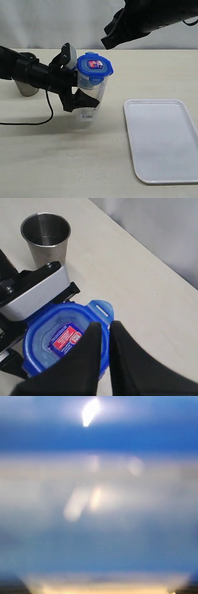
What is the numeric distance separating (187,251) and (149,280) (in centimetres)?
11.7

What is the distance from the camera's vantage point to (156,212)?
0.506 m

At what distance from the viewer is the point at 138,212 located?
54.6 centimetres

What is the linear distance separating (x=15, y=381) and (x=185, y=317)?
14.96 inches

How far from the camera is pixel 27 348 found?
202mm

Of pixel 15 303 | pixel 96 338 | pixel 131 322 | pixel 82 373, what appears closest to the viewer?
pixel 82 373

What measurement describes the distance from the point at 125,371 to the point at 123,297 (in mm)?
420

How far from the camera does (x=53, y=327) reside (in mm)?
217

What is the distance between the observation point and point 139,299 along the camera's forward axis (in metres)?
0.488

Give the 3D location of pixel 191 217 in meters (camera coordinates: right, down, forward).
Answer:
(0.205, -0.176, 0.447)

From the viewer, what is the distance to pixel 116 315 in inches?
17.98

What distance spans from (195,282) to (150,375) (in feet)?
1.762

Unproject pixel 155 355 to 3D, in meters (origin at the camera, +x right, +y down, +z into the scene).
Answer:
(0.115, 0.120, 0.423)

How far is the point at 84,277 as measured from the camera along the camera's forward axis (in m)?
0.499

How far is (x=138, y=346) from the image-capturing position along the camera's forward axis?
0.289ft

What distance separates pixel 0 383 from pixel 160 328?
32.9 cm

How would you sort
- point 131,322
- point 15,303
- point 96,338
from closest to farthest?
point 96,338
point 15,303
point 131,322

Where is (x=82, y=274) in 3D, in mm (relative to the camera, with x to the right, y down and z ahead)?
(-42, -56, 503)

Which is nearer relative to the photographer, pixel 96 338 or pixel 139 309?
pixel 96 338

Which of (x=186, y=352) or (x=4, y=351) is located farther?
(x=186, y=352)

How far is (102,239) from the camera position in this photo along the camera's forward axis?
577 mm

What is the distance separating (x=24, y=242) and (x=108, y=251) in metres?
0.220

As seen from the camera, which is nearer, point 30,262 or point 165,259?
point 30,262
